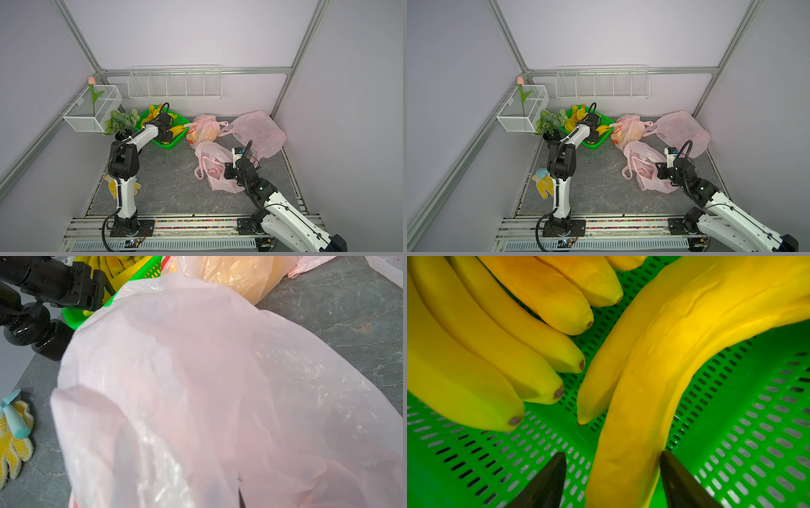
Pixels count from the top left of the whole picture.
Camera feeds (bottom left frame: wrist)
If I'm looking through this camera, how far away is point (x=0, y=261)? I need it in centimetres. No need to be exact. Digits only.
=> 25
If I'm looking through this camera, how far away is point (x=276, y=296)? I need it in centimetres. No need to be exact. Digits only.
=> 33
If I'm looking through this camera, how far away is point (x=211, y=257)? I need it in centimetres. No need to be exact. Digits only.
=> 26
